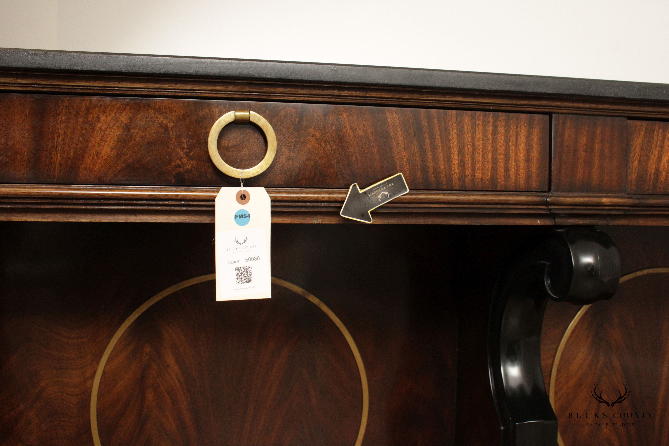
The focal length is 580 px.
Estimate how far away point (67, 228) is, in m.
0.884
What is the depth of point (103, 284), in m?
0.895
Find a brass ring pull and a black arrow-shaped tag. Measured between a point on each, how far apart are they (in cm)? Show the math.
Brass ring pull: pixel (242, 119), depth ≈ 61.0 cm
Black arrow-shaped tag: pixel (372, 197), depth ≈ 62.8 cm
Offset in the image plane ≈ 16.1 cm
Depth offset = 62.8 - 61.0 = 1.8 cm
Distance = √(offset in the image plane² + depth offset²) = √(16.1² + 1.8²) = 16.2 cm
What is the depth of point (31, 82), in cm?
58.1
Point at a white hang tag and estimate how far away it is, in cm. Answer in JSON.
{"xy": [243, 243], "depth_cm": 61.9}
